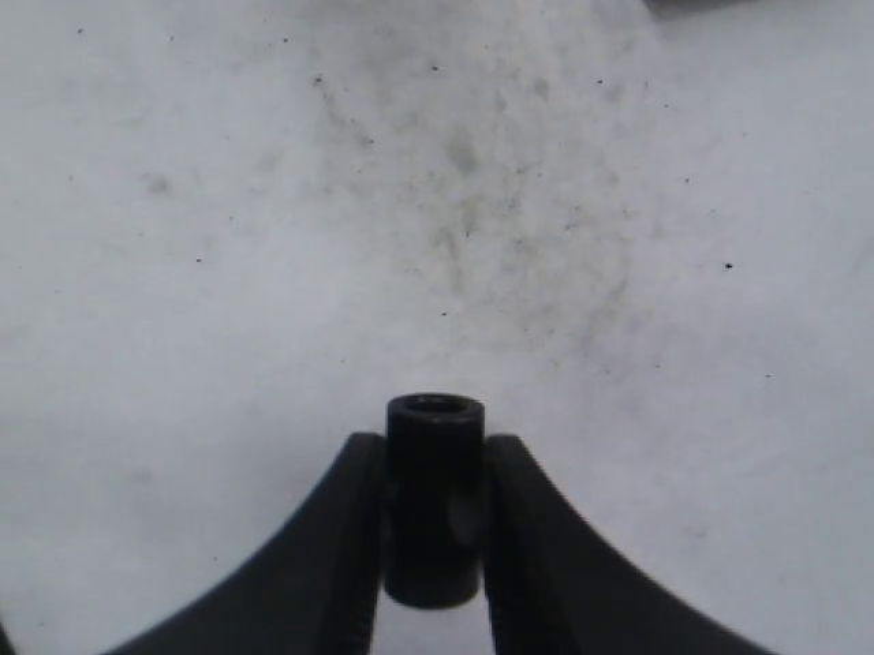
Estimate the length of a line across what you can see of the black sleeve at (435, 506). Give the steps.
Actual size ≈ 3.6 cm
Edge pixels: (435, 393), (435, 609)
Size in pixels = 609 − 393 = 216 px
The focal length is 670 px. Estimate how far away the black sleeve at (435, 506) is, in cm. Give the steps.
Distance = focal length × actual size / size in pixels = 670 × 3.6 / 216 = 11.2 cm
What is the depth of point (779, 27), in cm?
36.2
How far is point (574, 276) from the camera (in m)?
0.33
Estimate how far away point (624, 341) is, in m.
0.34
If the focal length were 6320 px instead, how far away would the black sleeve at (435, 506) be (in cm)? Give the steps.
Distance = focal length × actual size / size in pixels = 6320 × 3.6 / 216 = 105.3 cm
